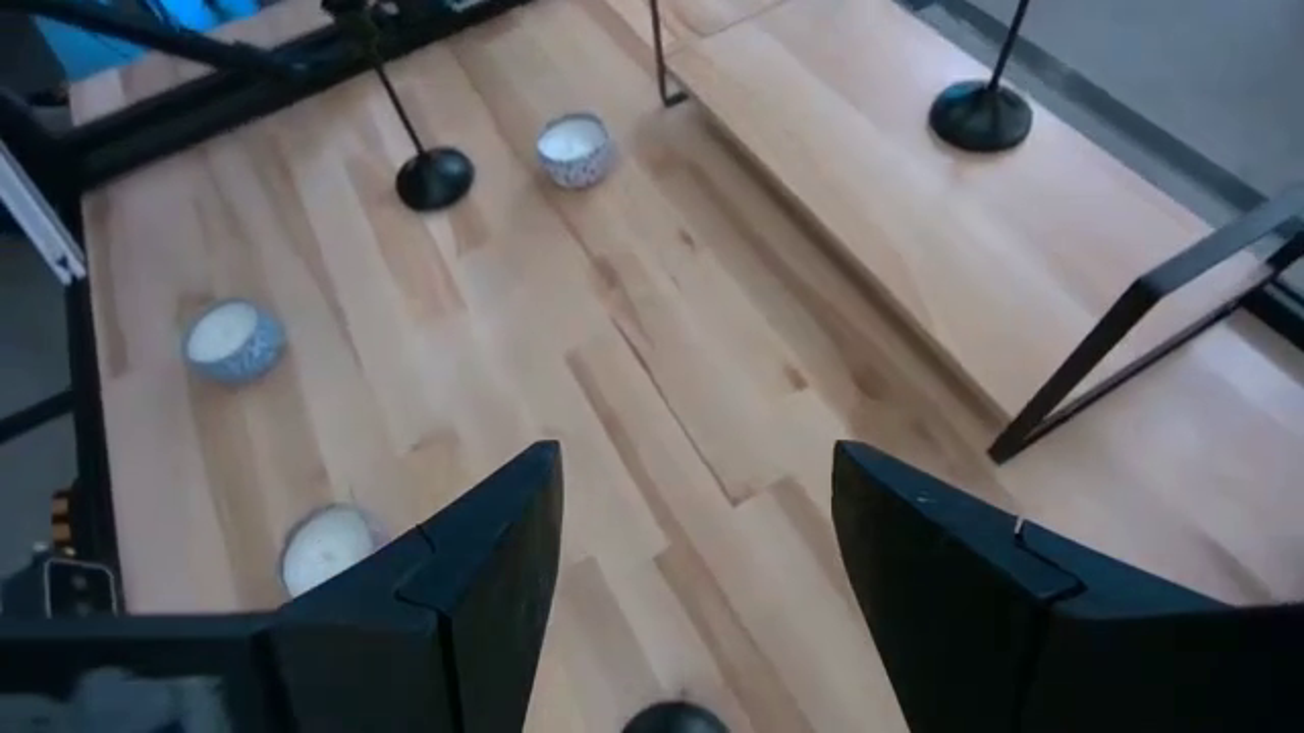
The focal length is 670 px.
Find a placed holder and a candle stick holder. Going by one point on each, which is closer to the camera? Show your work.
Placed holder: pixel (233, 345), depth ≈ 46.7 cm
Candle stick holder: pixel (437, 174), depth ≈ 55.9 cm
Depths: 46.7 < 55.9
Closer to the camera: placed holder
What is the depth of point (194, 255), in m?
0.566
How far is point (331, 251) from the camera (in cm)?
55.0
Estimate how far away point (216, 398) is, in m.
0.488
